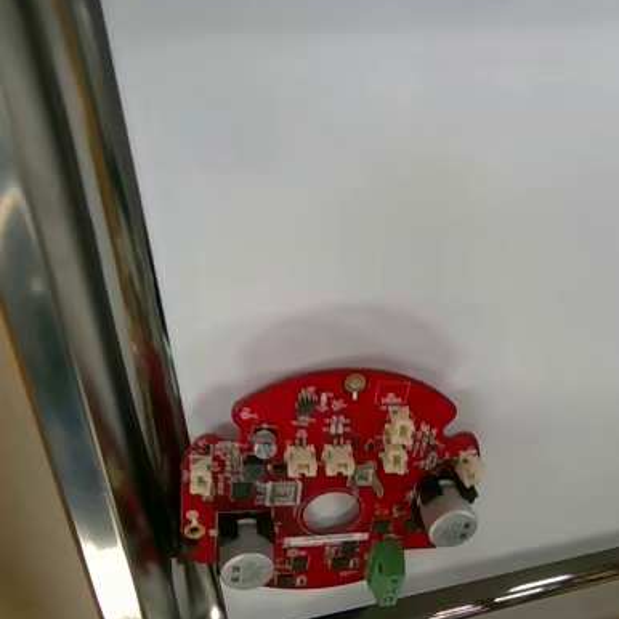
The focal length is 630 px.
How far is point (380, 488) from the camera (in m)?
0.20
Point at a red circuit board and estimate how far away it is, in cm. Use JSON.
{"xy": [340, 422], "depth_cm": 17.9}
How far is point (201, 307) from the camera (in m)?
0.17
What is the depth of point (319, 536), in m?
0.20
